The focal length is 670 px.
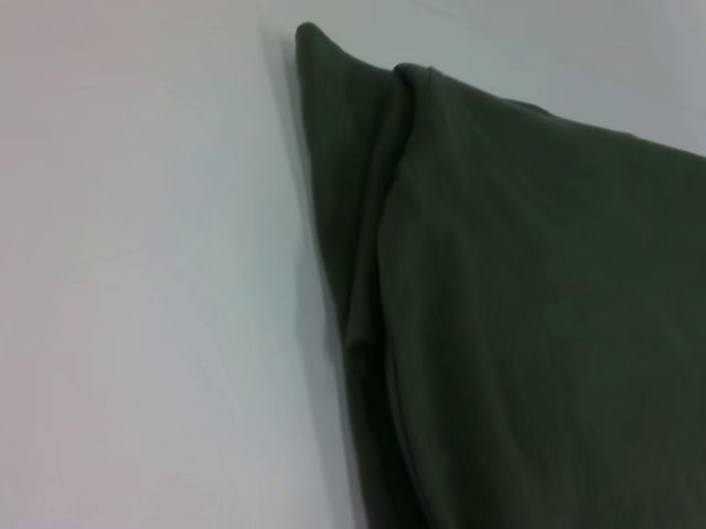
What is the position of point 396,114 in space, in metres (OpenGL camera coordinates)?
(0.022, 0.066, -0.285)

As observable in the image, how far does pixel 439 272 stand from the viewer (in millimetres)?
245

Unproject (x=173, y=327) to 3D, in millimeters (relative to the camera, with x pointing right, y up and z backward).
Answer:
(-49, -17, -194)

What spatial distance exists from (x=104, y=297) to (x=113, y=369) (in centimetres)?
2.2

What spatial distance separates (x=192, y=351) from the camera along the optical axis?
19.3 cm

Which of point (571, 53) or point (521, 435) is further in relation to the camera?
point (571, 53)

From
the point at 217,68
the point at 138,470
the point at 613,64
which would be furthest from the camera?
the point at 613,64

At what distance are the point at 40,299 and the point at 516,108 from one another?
0.791 ft

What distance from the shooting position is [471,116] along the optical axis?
1.022ft

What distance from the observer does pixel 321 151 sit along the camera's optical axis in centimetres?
25.7

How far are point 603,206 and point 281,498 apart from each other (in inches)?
8.77

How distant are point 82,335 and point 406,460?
101 mm

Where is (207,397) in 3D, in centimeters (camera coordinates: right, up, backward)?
(-3.8, -3.6, -18.7)

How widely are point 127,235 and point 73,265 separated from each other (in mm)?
19

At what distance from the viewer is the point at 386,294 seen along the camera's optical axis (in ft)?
0.755

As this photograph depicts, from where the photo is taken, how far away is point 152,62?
0.245 m

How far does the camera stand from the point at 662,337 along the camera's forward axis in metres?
0.293

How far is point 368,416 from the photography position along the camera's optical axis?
208 mm

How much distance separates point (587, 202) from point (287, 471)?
208 millimetres

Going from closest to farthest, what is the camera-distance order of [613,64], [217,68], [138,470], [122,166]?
[138,470] < [122,166] < [217,68] < [613,64]

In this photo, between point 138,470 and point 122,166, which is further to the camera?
point 122,166

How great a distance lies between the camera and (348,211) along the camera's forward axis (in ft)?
0.814

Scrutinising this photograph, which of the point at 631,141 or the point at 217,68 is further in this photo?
the point at 631,141
